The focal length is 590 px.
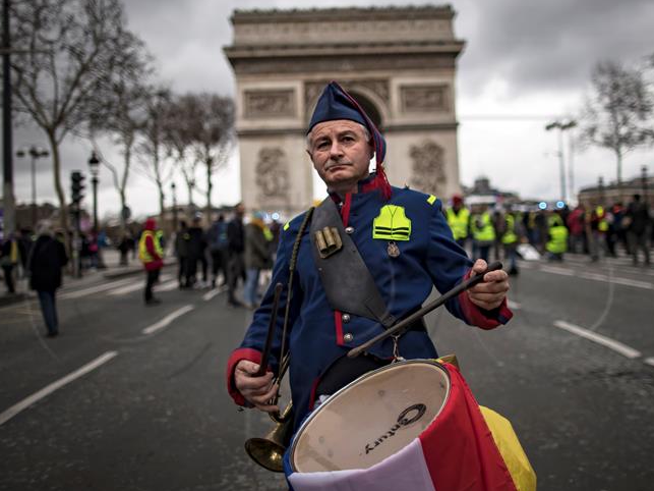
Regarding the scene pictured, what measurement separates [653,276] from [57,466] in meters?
12.2

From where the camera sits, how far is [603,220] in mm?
18807

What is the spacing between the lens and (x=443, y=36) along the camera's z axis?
30921mm

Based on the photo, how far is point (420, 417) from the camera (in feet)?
4.57

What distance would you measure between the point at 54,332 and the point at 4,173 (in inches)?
341

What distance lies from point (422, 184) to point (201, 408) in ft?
88.3

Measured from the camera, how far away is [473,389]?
450 cm

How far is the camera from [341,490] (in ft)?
4.02

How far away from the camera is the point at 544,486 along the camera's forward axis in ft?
9.41

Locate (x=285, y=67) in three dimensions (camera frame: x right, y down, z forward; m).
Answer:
(-2.17, -9.29, 30.88)

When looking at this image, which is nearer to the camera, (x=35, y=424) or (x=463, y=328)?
(x=35, y=424)

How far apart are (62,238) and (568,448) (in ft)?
44.5

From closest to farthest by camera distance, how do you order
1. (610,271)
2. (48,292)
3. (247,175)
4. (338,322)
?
(338,322), (48,292), (610,271), (247,175)

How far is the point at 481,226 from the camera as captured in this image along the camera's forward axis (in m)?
13.1

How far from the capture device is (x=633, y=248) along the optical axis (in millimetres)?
15448

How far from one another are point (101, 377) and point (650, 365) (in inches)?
194

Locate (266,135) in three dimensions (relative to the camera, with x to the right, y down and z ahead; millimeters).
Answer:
(-3078, -5630, 30402)

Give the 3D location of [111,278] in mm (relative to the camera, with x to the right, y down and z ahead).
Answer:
(-7295, 1117, 20166)

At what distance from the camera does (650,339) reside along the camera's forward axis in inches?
240

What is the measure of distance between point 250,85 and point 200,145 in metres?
16.7

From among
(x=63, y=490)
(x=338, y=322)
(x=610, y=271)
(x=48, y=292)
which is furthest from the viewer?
(x=610, y=271)

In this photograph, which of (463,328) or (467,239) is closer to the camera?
(463,328)

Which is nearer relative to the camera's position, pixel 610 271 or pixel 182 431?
pixel 182 431
